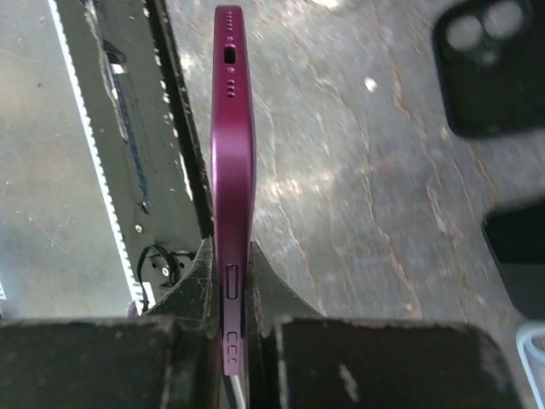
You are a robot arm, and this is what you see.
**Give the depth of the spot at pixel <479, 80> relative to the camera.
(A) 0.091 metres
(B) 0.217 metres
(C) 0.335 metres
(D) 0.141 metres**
B

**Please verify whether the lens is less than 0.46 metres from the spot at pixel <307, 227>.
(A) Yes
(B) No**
A

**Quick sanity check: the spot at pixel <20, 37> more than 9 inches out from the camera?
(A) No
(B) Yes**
B

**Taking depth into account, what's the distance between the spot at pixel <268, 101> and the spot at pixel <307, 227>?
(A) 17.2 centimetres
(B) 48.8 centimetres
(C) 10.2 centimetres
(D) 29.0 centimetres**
C

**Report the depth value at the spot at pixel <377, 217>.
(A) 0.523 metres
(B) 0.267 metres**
B

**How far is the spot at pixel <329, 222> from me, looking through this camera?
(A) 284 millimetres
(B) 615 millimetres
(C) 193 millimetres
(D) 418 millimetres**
A

